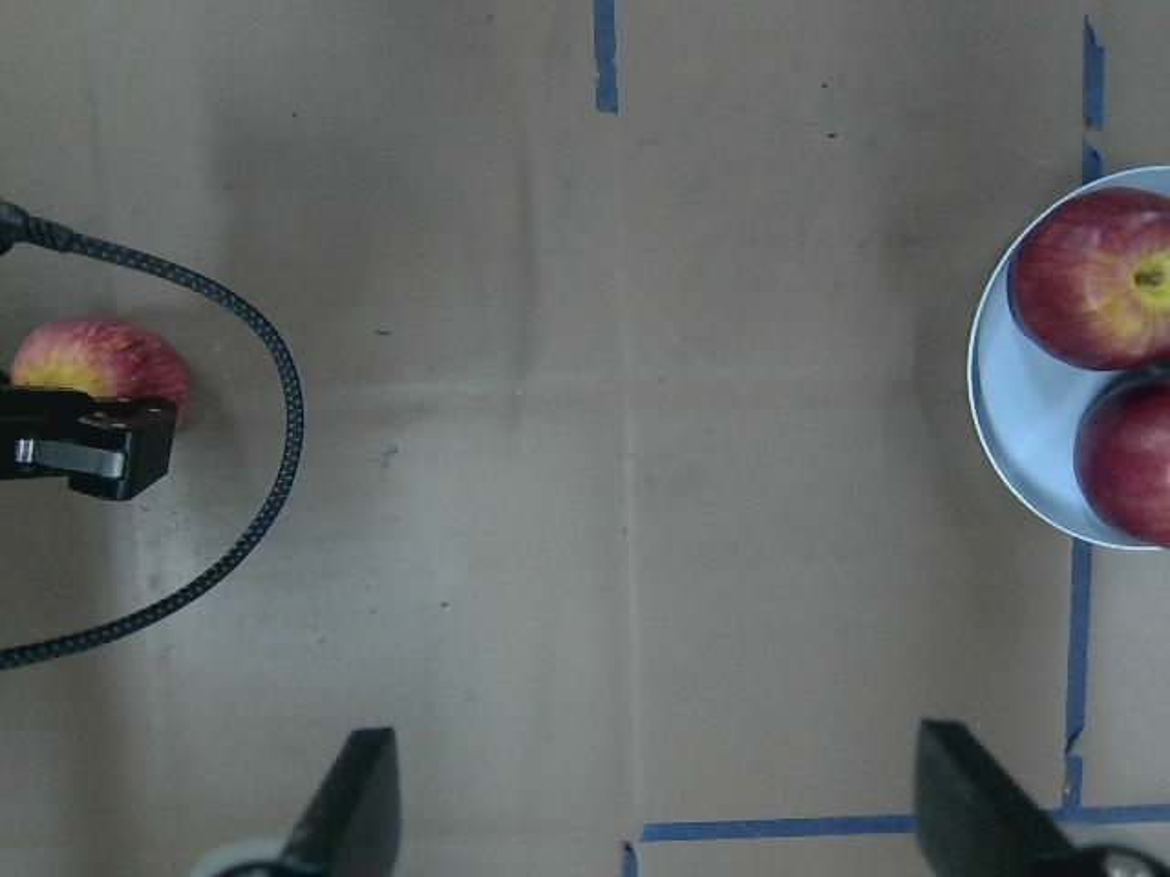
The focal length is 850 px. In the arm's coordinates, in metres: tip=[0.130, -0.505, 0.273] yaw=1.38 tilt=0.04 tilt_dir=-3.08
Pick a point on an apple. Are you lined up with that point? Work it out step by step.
Apple: pixel (1090, 269)
Where the gripper would land: (621, 525)
Offset right in the image ≈ 0.197 m
Offset up in the image ≈ 0.115 m
Image right, in the arm's axes = (cos(yaw), sin(yaw)) = (cos(1.38), sin(1.38)) = (0.190, 0.982)
Image up, in the arm's axes = (-sin(yaw), cos(yaw)) = (-0.982, 0.190)
Move = offset right × image right + offset up × image up = 0.197 × (0.190, 0.982) + 0.115 × (-0.982, 0.190) = (-0.075, 0.215) m
New position = tip + move = (0.130, -0.505) + (-0.075, 0.215) = (0.055, -0.290) m
Distance to move = √((-0.075)² + 0.215²) = 0.228 m
Lined up (within 0.02 m)? 0.228 ≥ 0.02, so no
